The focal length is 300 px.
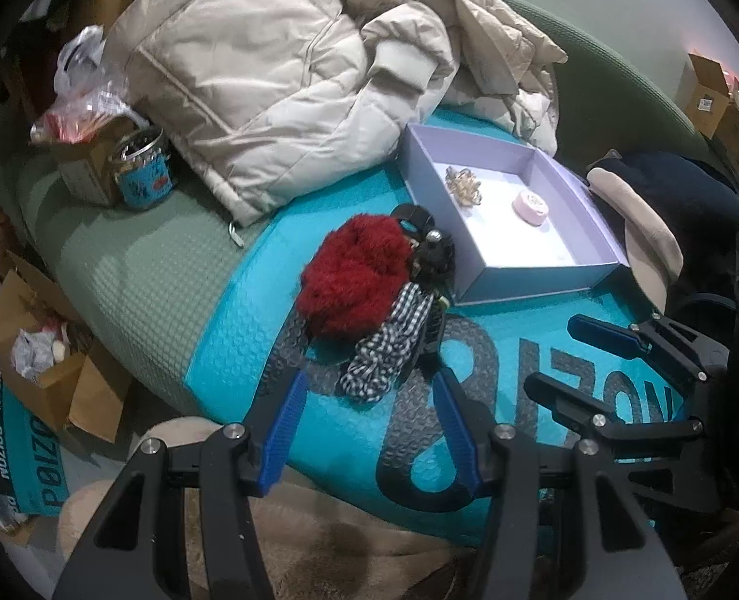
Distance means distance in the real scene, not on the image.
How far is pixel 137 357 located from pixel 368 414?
0.230 meters

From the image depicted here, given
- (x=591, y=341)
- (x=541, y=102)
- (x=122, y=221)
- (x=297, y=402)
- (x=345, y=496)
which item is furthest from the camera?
(x=541, y=102)

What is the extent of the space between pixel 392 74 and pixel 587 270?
0.314 m

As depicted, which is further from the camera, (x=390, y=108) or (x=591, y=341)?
(x=390, y=108)

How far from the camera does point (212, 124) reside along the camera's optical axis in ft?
0.800

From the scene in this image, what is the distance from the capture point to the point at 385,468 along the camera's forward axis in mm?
182

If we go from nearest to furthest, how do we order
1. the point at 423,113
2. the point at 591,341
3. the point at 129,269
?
the point at 591,341
the point at 129,269
the point at 423,113

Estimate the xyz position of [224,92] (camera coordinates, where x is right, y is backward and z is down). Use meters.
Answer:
(-0.153, -0.228, -0.217)

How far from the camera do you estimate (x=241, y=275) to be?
0.793 feet

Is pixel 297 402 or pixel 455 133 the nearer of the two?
pixel 297 402

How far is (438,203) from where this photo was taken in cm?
27.2

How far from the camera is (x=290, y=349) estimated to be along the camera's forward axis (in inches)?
8.46

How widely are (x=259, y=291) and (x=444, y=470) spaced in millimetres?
201

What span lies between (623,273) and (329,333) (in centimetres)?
38.9

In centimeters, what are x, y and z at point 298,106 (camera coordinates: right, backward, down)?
(-7.4, -25.5, -20.1)

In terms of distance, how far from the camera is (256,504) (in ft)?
0.446

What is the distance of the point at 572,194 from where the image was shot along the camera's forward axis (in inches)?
12.70

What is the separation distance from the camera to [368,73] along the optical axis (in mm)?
281

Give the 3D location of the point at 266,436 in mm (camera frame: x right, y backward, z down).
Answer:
(-30, -76, 40)

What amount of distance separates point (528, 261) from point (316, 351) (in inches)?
10.14

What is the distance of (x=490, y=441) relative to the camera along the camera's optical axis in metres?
0.073

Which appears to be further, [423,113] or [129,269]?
[423,113]

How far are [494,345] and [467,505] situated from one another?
0.458 feet
